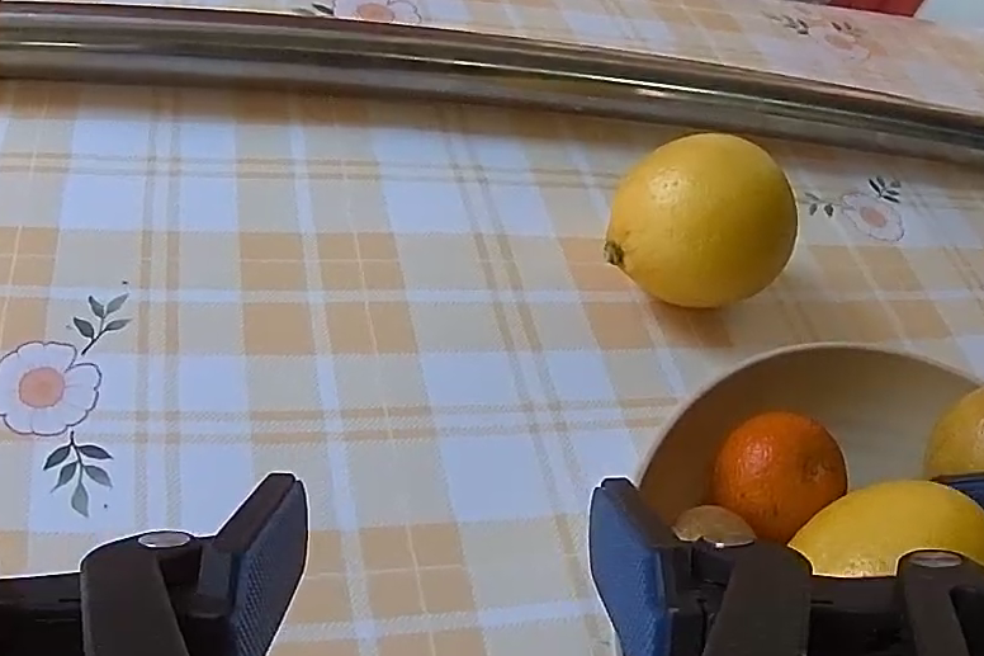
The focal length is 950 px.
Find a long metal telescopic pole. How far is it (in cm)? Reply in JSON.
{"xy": [460, 61], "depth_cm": 34.3}
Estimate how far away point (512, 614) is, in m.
0.219
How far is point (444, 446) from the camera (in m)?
0.251
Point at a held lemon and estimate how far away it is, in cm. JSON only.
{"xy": [893, 532], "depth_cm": 18.1}
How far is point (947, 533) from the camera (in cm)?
17.5
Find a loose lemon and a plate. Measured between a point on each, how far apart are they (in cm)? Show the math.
Loose lemon: pixel (700, 220), depth: about 27.7 cm
Plate: pixel (817, 360), depth: about 26.4 cm
Gap across the image: about 5.3 cm
Depth gap = 27.7 - 26.4 = 1.3 cm
Straight-line distance = sqrt(gap across the image^2 + depth gap^2) = sqrt(5.3^2 + 1.3^2) = 5.5 cm
